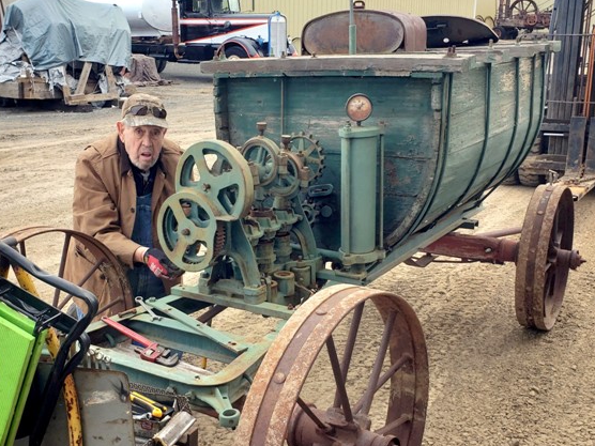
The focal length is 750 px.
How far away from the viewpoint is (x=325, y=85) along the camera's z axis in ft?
11.7

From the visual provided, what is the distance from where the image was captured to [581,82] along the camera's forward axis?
8289mm

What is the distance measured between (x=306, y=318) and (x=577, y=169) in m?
6.39

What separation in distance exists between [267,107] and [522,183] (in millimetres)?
6300

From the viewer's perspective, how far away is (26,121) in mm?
14073

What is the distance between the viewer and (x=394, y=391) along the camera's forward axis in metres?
2.99

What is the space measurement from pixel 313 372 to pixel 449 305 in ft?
4.93

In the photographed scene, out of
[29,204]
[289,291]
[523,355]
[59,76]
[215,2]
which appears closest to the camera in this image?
[289,291]

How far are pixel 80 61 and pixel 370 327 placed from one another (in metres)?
12.9

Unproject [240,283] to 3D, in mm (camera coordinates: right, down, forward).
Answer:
(-249, 265, 3220)

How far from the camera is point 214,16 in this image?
22.6 metres

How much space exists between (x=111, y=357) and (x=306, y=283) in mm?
1054

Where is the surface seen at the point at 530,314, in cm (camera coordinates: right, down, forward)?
(139, 55, 456)

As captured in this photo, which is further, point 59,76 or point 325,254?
point 59,76

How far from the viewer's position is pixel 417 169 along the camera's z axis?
11.4 ft

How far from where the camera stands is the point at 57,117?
1465 centimetres

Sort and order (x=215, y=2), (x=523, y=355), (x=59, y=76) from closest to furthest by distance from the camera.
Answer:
(x=523, y=355) < (x=59, y=76) < (x=215, y=2)

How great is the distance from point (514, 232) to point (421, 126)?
6.58 feet

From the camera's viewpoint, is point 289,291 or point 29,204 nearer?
point 289,291

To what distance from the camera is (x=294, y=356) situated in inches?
87.8

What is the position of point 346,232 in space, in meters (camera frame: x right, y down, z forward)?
(0.22, 0.04, 3.39)

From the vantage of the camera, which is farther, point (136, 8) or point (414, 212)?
point (136, 8)

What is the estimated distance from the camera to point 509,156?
4.81 meters
